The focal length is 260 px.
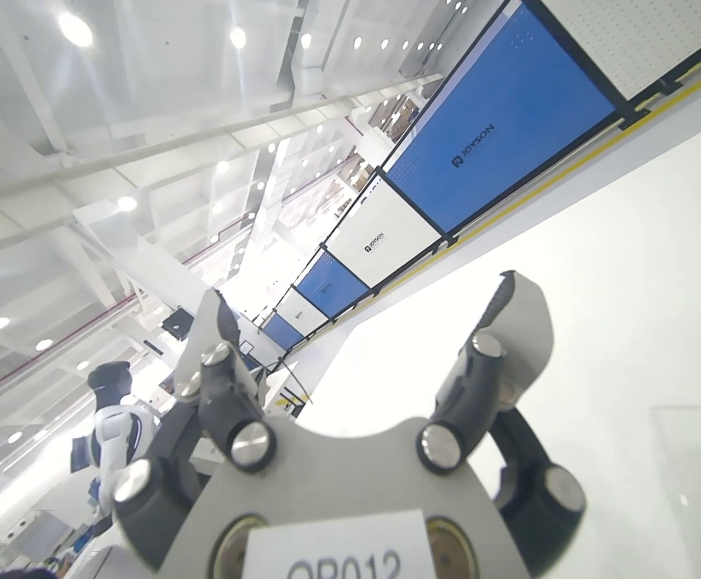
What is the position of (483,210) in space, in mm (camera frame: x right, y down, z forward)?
(1176, -602, 2227)

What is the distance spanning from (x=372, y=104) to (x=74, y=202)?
27.655 feet

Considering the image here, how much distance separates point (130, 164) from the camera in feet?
15.724

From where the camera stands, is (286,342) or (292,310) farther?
(286,342)

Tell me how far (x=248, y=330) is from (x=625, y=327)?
19.481ft

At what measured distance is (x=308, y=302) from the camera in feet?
14.012

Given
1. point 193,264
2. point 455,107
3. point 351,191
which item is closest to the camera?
point 455,107

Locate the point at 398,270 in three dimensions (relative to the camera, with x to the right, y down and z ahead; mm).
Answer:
(559, -87, 3022)

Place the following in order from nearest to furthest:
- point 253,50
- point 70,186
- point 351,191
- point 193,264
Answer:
point 70,186 < point 253,50 < point 193,264 < point 351,191

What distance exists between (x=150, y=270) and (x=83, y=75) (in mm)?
3264

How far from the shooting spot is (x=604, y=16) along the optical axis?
4.261 feet

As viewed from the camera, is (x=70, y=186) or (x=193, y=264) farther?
(x=193, y=264)

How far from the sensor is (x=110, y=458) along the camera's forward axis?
113.6 centimetres

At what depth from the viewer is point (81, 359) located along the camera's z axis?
5.688 meters

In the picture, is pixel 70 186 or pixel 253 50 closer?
pixel 70 186

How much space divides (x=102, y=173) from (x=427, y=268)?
6.125 metres

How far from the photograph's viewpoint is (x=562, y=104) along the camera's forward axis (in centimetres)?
162.7

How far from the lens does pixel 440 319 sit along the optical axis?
1.502 feet

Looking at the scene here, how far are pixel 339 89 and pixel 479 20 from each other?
5.443 metres

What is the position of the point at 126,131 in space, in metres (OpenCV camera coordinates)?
(-4.520, -2.874, 4.799)

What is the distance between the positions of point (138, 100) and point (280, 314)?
4925mm

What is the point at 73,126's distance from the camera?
4149 millimetres

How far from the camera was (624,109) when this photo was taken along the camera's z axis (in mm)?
1522
